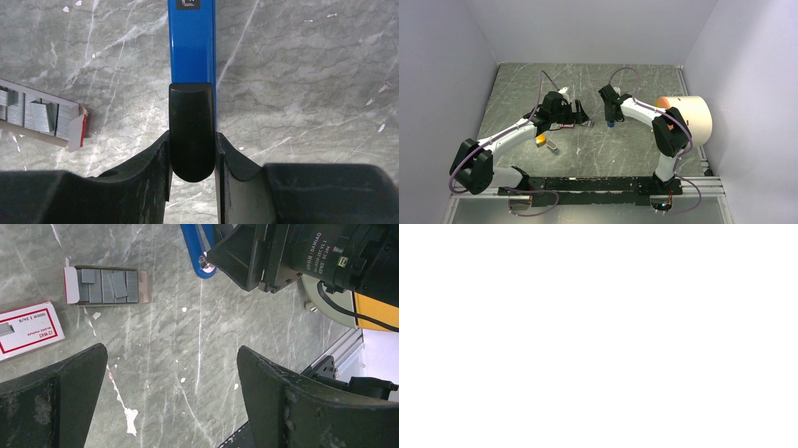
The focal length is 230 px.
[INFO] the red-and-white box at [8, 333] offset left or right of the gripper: left by 137 millimetres
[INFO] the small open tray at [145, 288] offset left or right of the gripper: left by 35 millimetres
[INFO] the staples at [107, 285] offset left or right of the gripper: left by 71 millimetres
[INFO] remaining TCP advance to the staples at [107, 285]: 100 millimetres
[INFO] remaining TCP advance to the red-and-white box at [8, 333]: 30 millimetres
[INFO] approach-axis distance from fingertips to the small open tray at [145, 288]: 116 millimetres
